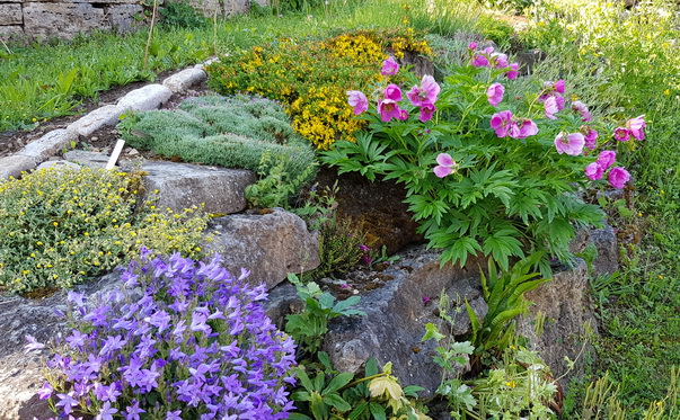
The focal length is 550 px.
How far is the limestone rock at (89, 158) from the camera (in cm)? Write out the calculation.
Edges: (63, 155), (108, 161)
True size ≈ 29.2 cm
Apparent size = sqrt((108 - 63)^2 + (161 - 155)^2) = 45 px
Distance from the camera = focal length * true size / apparent size = 550 * 29.2 / 45 = 356.9 cm
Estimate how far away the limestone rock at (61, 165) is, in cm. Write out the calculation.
Edges: (36, 167), (81, 166)
True size ≈ 26.9 cm
Apparent size = sqrt((81 - 36)^2 + (167 - 166)^2) = 45 px
Distance from the camera = focal length * true size / apparent size = 550 * 26.9 / 45 = 328.8 cm
